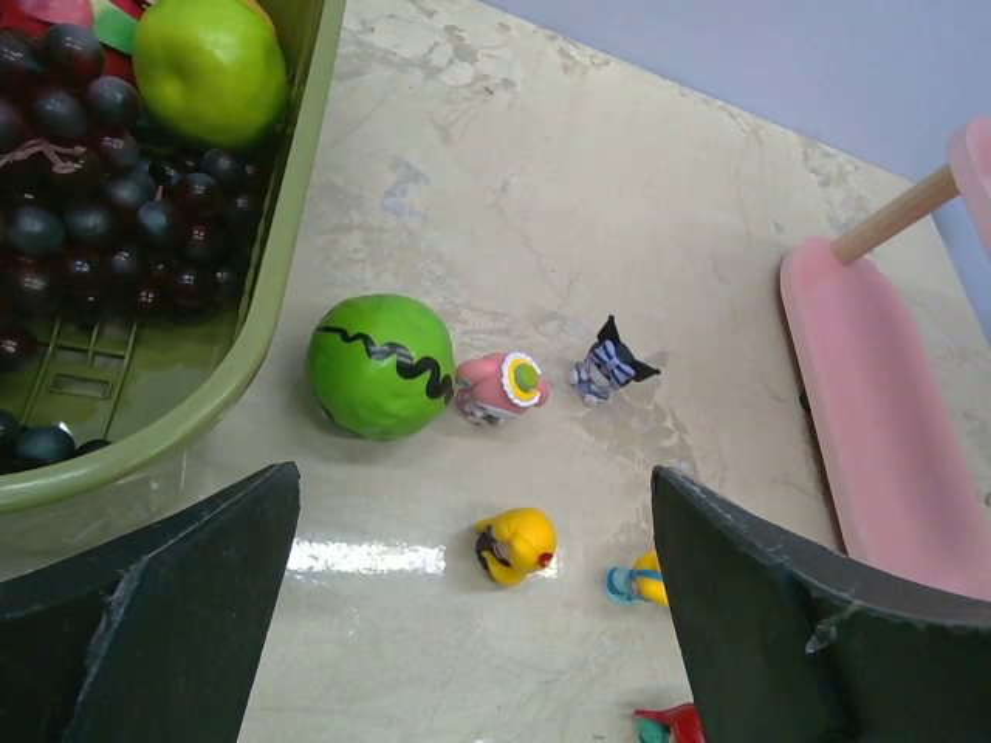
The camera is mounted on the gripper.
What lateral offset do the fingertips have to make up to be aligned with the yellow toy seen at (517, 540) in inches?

0.6 inches to the right

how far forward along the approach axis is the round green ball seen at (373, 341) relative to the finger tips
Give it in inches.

Roughly 5.2 inches

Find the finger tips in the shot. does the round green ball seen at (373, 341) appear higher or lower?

Higher

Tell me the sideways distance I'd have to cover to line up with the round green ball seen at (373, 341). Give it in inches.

2.2 inches to the left

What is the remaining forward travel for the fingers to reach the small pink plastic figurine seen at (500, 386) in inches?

Roughly 5.9 inches

